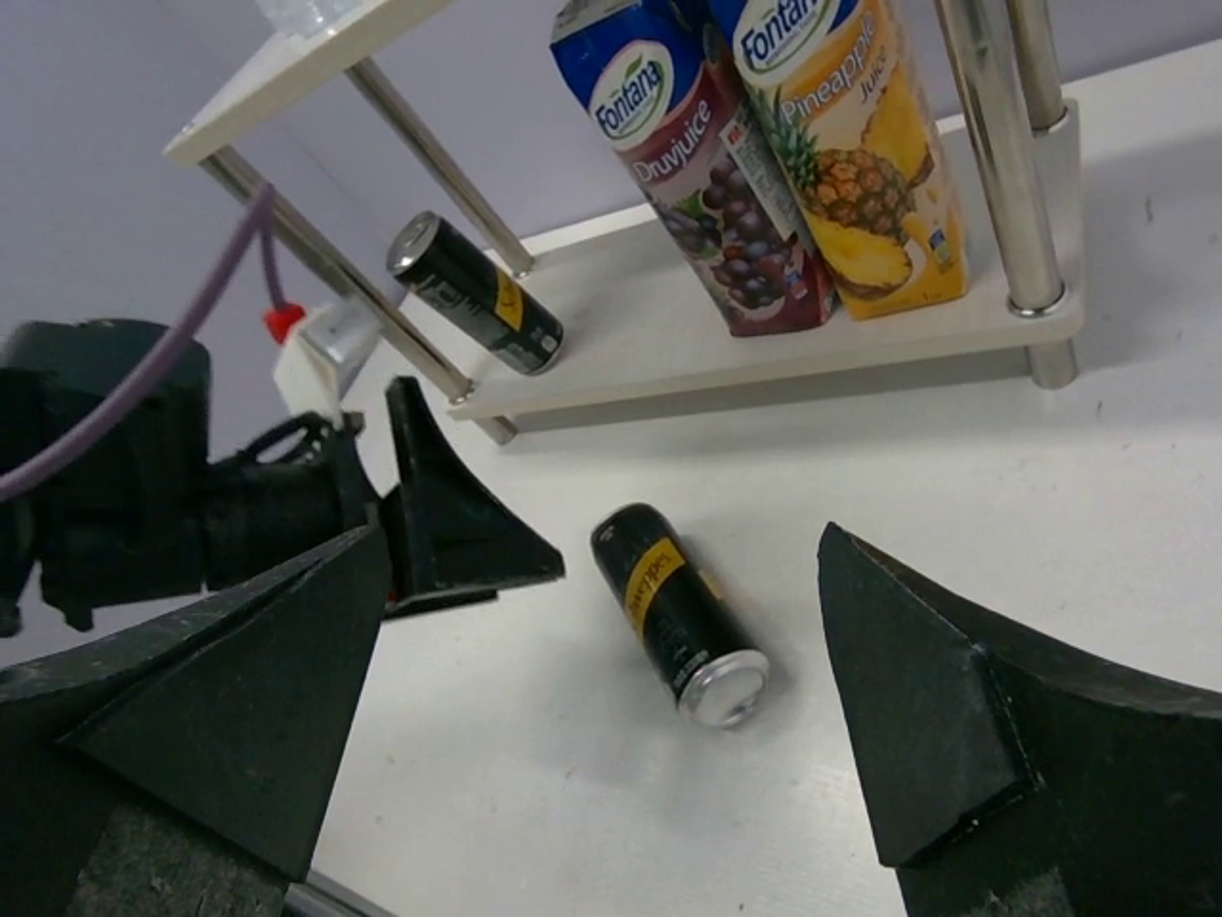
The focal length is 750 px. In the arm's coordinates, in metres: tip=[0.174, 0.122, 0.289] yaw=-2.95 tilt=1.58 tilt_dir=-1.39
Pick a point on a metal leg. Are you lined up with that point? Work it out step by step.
Metal leg: at (974, 27)
Where the gripper would land if it went straight down: (958, 853)
Offset right in the image ≈ 0.127 m
Offset up in the image ≈ 0.240 m
Image right, in the arm's axes = (cos(yaw), sin(yaw)) = (cos(-2.95), sin(-2.95)) = (-0.982, -0.190)
Image up, in the arm's axes = (-sin(yaw), cos(yaw)) = (0.190, -0.982)
Move = offset right × image right + offset up × image up = 0.127 × (-0.982, -0.190) + 0.240 × (0.190, -0.982) = (-0.079, -0.260) m
Goal = tip + move = (0.174, 0.122) + (-0.079, -0.260) = (0.095, -0.138) m
Distance to move = √((-0.079)² + (-0.260)²) = 0.272 m
Lined up (within 0.02 m)? 0.272 ≥ 0.02, so no
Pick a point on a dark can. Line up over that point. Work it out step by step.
Dark can: at (434, 258)
Where the gripper would land if it went straight down: (958, 853)
Offset right in the image ≈ -0.210 m
Offset up in the image ≈ 0.366 m
Image right, in the arm's axes = (cos(yaw), sin(yaw)) = (cos(-2.95), sin(-2.95)) = (-0.982, -0.190)
Image up, in the arm's axes = (-sin(yaw), cos(yaw)) = (0.190, -0.982)
Move = offset right × image right + offset up × image up = -0.210 × (-0.982, -0.190) + 0.366 × (0.190, -0.982) = (0.276, -0.320) m
Goal = tip + move = (0.174, 0.122) + (0.276, -0.320) = (0.450, -0.198) m
Distance to move = √(0.276² + (-0.320)²) = 0.423 m
Lined up already (within 0.02 m)? 0.423 ≥ 0.02, so no
